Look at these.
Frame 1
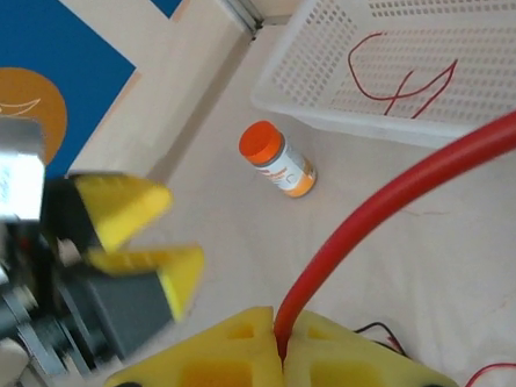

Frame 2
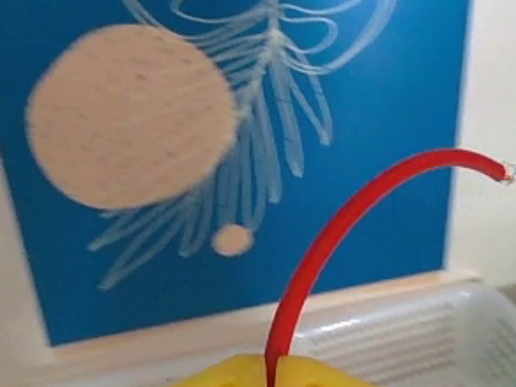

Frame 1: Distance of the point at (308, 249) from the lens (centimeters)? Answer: 55.8
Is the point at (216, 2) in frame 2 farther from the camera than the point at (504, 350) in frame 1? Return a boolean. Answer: True
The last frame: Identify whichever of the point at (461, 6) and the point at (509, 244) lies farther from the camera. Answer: point at (509, 244)
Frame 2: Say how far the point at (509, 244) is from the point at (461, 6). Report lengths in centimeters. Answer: 29.0
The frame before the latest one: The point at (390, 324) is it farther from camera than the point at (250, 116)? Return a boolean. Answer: False
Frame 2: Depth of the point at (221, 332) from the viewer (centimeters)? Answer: 72.9
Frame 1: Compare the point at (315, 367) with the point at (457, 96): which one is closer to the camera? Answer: point at (315, 367)
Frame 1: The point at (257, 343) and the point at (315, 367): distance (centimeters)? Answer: 1.1
